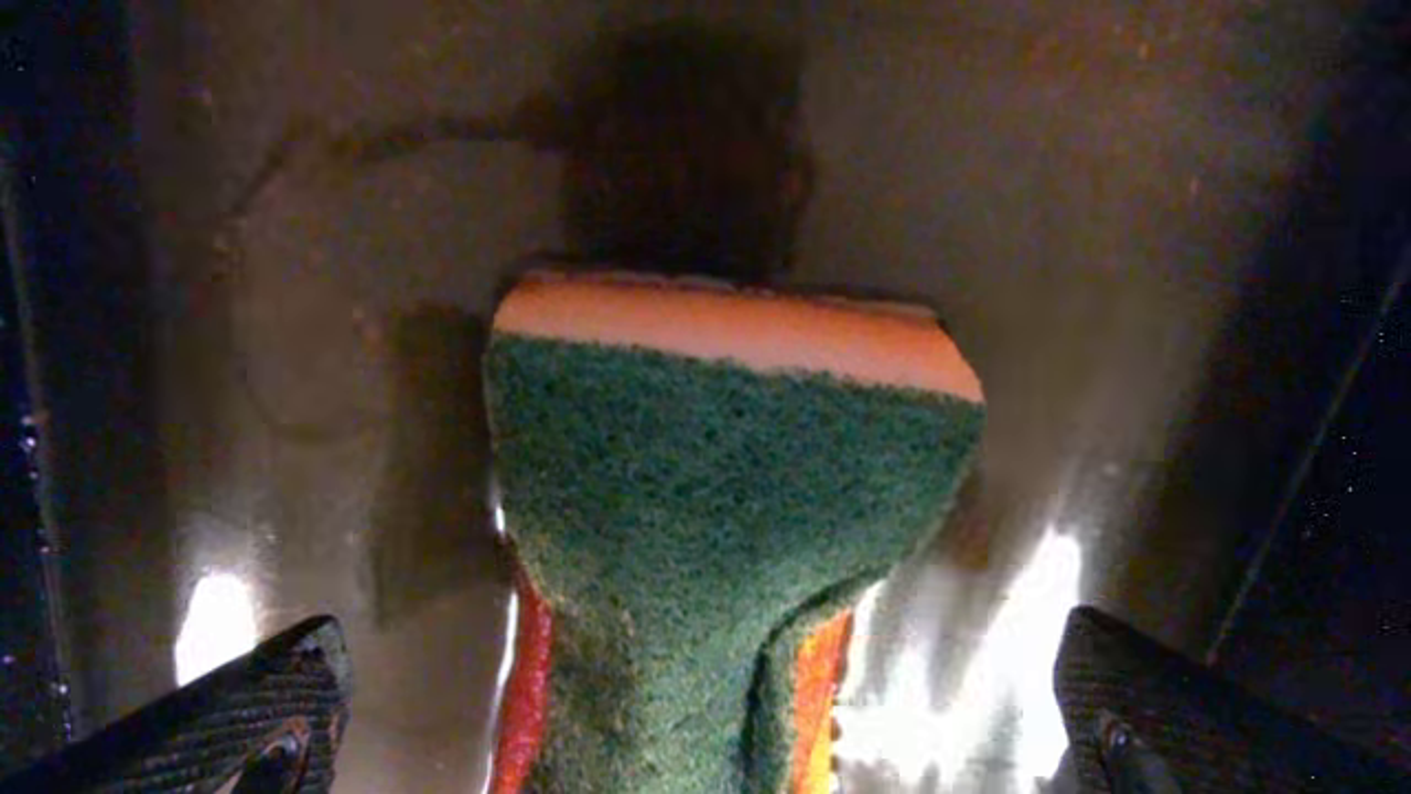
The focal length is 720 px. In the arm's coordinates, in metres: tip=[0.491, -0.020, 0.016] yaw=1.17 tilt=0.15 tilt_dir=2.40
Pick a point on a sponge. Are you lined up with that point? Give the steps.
Sponge: pixel (737, 428)
Spot straight below the gripper: (701, 652)
Gap right in the picture ≈ 0.004 m
Gap up in the picture ≈ 0.035 m
Picture right, in the arm's axes = (cos(yaw), sin(yaw)) = (cos(1.17), sin(1.17)) = (0.390, 0.921)
Picture up, in the arm's axes = (-sin(yaw), cos(yaw)) = (-0.921, 0.390)
Move = gap right · picture right + gap up · picture up = 0.004 · (0.390, 0.921) + 0.035 · (-0.921, 0.390) = (-0.031, 0.017) m
New position = tip + move = (0.491, -0.020) + (-0.031, 0.017) = (0.460, -0.003) m
Length of the move = √((-0.031)² + 0.017²) = 0.035 m
Lined up (within 0.02 m)? 0.035 ≥ 0.02, so no
